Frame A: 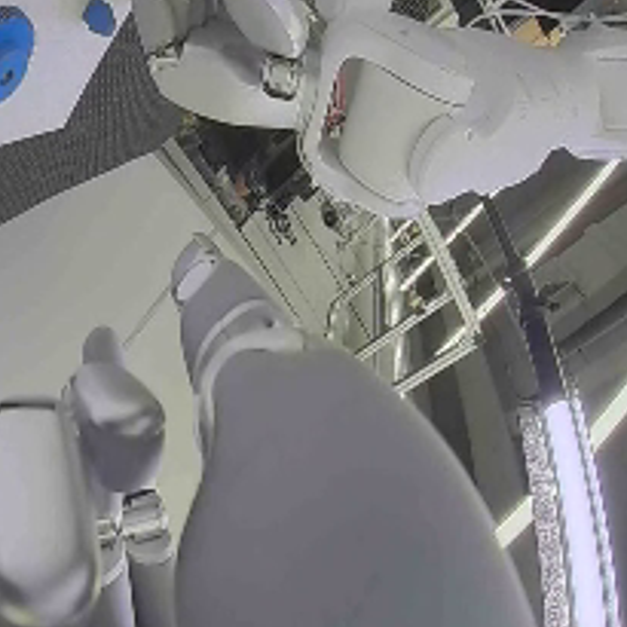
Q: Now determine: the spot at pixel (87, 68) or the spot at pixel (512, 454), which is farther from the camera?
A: The spot at pixel (512, 454)
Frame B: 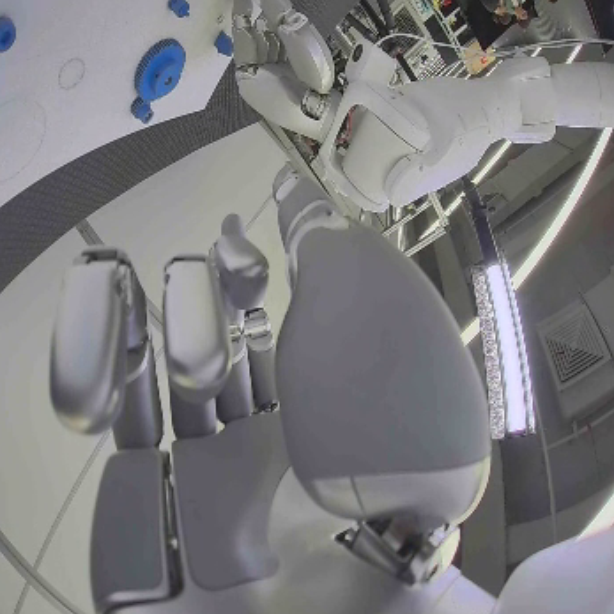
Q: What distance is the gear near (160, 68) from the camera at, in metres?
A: 0.16 metres
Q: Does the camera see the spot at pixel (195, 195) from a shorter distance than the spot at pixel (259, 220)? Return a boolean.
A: True
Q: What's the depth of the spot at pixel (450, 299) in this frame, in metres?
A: 2.58 metres
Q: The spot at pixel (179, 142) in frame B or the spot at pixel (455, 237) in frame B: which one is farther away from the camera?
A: The spot at pixel (455, 237) in frame B
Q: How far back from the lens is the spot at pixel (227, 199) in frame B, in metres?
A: 1.23 metres
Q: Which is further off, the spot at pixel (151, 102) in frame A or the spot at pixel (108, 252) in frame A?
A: The spot at pixel (108, 252) in frame A
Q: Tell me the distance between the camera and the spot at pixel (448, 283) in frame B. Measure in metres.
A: 2.64 metres
